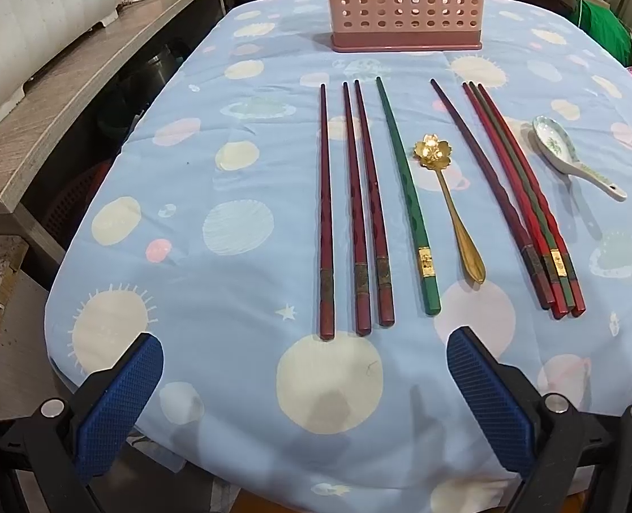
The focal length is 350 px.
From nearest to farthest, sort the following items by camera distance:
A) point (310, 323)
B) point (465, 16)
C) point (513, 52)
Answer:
1. point (310, 323)
2. point (465, 16)
3. point (513, 52)

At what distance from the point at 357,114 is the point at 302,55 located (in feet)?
0.465

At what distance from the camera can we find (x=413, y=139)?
0.816 ft

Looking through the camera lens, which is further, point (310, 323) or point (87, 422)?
point (310, 323)

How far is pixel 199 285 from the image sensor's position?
198mm

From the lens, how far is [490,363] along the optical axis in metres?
0.089

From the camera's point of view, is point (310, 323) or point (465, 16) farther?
point (465, 16)

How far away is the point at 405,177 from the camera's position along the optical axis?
224 millimetres

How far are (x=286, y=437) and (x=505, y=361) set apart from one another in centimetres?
11.4

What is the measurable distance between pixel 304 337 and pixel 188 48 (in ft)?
2.467

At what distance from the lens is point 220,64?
35.8 centimetres

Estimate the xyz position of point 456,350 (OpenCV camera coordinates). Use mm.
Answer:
(49, 33, 111)

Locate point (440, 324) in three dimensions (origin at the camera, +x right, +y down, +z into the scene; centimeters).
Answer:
(6.4, 3.6, 17.0)

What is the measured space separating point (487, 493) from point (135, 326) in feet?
0.692

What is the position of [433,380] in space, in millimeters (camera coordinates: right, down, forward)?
(57, 61, 156)

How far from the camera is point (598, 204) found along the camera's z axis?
197 mm

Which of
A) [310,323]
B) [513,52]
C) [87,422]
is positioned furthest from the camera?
[513,52]

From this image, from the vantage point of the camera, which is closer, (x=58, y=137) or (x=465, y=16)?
(x=58, y=137)

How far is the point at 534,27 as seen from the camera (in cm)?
37.9

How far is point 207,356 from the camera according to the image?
174 mm

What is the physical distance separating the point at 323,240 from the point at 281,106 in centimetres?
15.4

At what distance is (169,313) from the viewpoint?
7.45 inches
